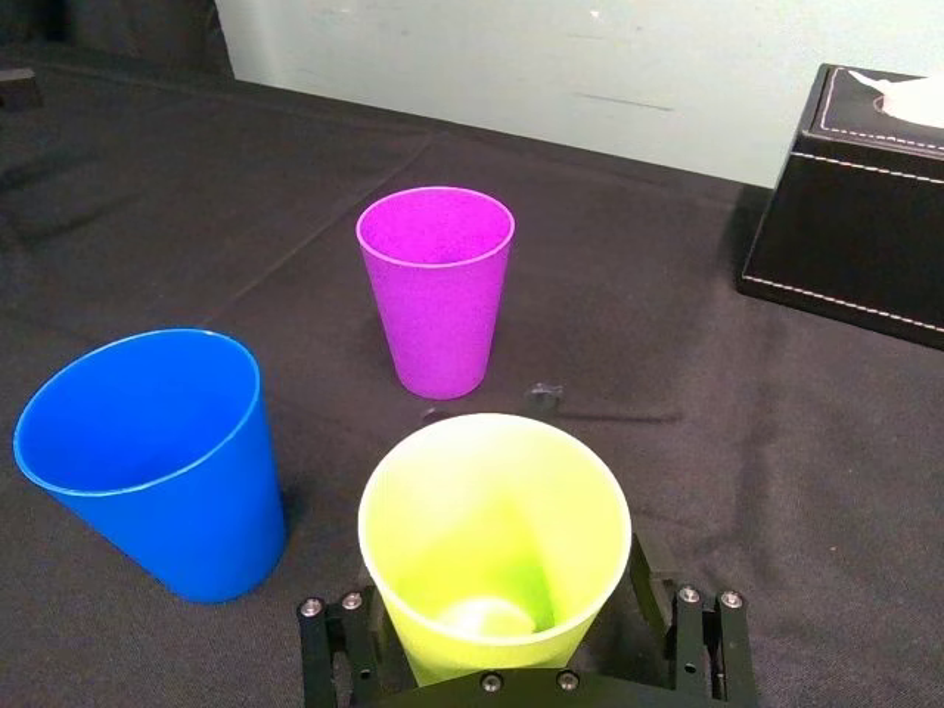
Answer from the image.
Please work out how wide the blue cup at (154,465) is. Measure in millimetres. Number only.

85

Calculate the distance from the blue cup at (154,465) to the yellow-green cup at (493,539). Measure in millimetres. Number only.

125

Between the blue cup at (154,465) and the yellow-green cup at (493,539), which is nearer the lens?

yellow-green cup

